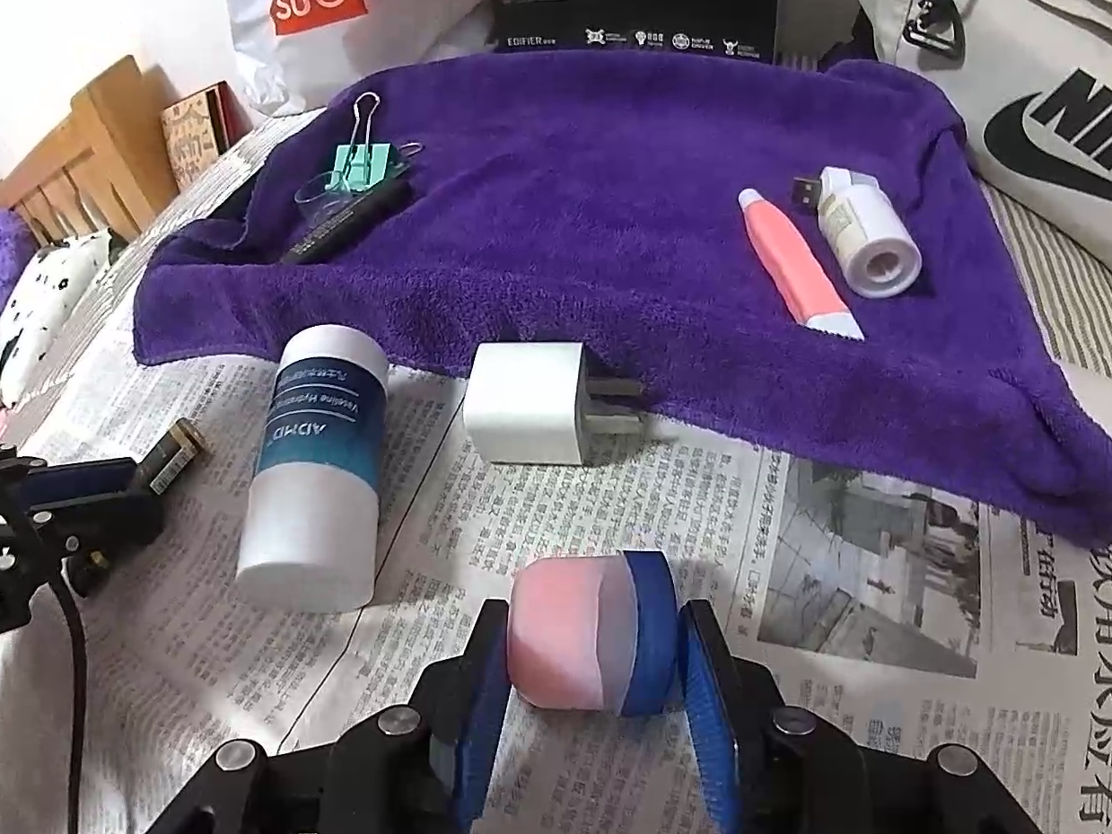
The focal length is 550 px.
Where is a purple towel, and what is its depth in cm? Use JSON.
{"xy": [578, 183], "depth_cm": 21.5}
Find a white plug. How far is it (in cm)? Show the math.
Position in the image: (529, 410)
Edges: (551, 463), (554, 342)
Apparent size = sqrt((554 - 551)^2 + (463 - 342)^2) = 121 px
Physical size: about 3.1 cm
Depth = focal length * physical size / apparent size = 550 * 3.1 / 121 = 14.1 cm
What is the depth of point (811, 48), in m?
0.32
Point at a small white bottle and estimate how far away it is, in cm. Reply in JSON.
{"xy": [309, 531], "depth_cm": 11.1}
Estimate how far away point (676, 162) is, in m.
0.22
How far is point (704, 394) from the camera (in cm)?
14.2
